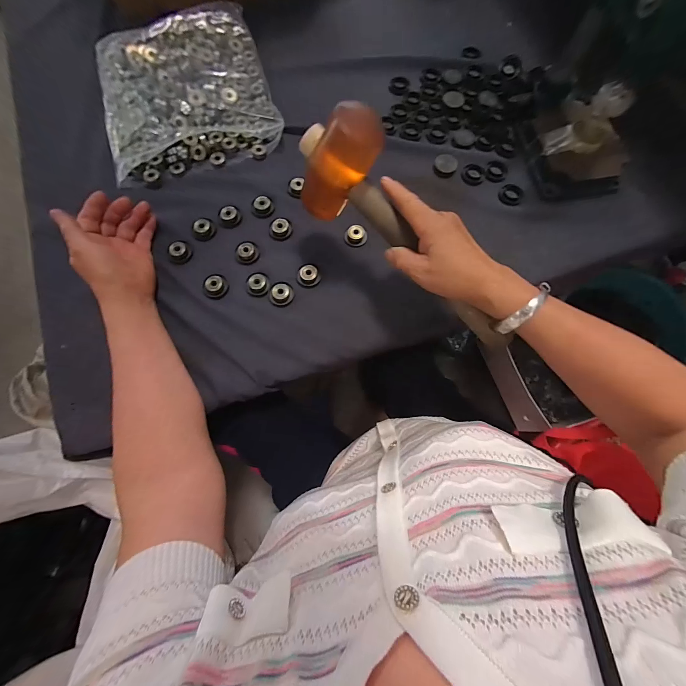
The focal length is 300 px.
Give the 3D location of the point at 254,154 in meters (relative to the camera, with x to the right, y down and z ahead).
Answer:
(-0.135, -0.289, 0.459)

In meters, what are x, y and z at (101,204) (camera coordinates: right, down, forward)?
(-0.304, -0.174, 0.377)

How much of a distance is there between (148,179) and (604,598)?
2.008ft

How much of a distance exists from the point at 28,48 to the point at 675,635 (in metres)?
1.119

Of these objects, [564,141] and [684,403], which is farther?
[564,141]

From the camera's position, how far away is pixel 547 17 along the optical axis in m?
0.564

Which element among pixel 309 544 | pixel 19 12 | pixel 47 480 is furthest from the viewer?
pixel 19 12

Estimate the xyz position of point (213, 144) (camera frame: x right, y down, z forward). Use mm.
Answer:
(-196, -300, 454)

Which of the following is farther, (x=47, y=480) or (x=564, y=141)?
(x=564, y=141)

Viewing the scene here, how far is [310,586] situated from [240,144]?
0.548 m

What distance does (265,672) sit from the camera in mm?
155

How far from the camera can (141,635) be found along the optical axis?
0.591 ft

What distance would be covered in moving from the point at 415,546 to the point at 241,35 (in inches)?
29.79

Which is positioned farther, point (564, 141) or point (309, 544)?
point (564, 141)

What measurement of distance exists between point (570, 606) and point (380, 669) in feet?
0.285

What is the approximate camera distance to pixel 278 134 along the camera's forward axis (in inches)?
18.03

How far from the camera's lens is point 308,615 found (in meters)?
0.170

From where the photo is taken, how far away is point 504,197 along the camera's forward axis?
1.426 feet

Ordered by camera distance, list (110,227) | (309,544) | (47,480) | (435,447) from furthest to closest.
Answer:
(110,227) > (47,480) > (435,447) > (309,544)

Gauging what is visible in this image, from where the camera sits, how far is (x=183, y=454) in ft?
1.011

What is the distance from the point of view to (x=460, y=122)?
1.563ft

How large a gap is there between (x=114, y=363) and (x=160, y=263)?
15.4cm

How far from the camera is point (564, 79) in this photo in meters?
0.444
